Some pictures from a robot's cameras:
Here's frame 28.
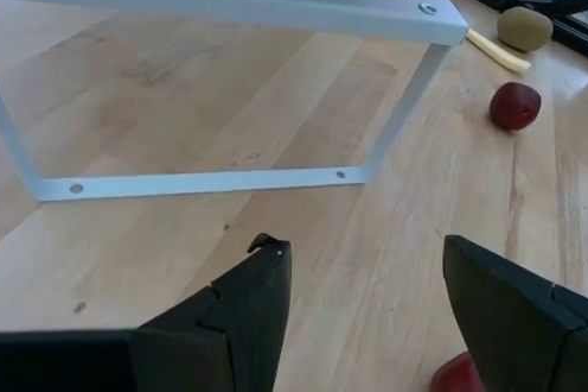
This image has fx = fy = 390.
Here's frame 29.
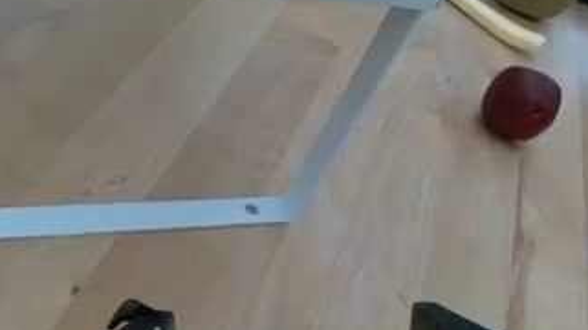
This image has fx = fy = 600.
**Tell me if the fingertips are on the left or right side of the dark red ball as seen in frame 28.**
left

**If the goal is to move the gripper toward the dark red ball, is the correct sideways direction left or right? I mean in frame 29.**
right

